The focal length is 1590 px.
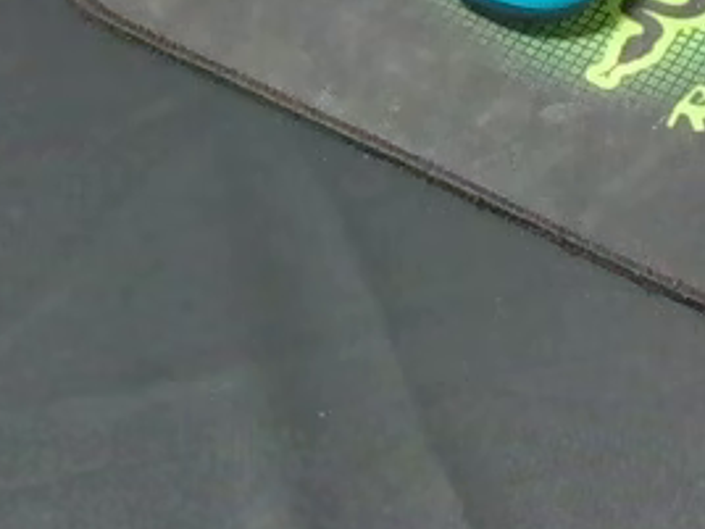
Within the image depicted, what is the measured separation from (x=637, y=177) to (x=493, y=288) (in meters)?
0.055

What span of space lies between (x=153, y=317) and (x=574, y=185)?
0.392 feet

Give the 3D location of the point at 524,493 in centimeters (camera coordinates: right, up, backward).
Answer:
(4.1, -5.5, -38.0)

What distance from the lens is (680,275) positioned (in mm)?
419

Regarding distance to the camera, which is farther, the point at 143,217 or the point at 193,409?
the point at 143,217

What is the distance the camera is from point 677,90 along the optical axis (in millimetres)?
456

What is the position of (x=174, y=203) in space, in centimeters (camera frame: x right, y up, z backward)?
(-4.8, 1.6, -43.3)

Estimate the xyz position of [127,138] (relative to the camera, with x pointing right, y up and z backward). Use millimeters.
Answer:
(-62, 35, -447)

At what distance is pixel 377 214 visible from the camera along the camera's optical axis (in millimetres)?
432

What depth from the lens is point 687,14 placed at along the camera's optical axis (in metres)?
0.473

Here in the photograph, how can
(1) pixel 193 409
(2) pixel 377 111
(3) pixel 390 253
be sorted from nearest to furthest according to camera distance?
1. (1) pixel 193 409
2. (3) pixel 390 253
3. (2) pixel 377 111

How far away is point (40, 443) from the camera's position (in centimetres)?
38.7

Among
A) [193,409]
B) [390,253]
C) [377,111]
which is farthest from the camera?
[377,111]

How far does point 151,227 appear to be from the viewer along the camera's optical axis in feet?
1.403

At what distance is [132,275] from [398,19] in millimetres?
115

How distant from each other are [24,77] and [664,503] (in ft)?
0.709

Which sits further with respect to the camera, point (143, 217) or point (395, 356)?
point (143, 217)

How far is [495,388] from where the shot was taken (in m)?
0.398

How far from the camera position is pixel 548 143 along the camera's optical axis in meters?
0.445

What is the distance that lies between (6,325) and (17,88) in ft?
0.269

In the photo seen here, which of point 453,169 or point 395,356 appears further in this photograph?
point 453,169

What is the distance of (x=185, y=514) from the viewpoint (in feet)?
1.230

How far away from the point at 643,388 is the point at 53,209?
6.41 inches
